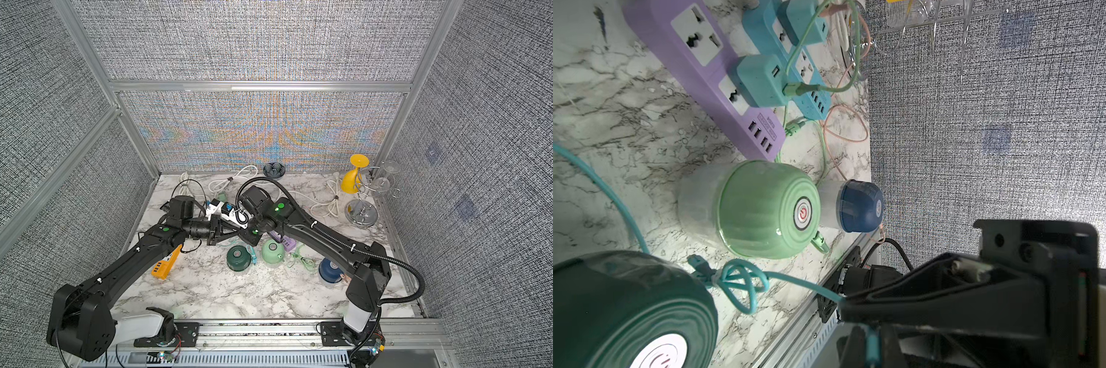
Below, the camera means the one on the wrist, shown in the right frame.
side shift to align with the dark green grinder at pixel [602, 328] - Left 10.8 cm.
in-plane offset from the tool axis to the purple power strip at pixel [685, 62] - Left 14.6 cm, up 9.1 cm.
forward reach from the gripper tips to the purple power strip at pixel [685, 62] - 16.3 cm.
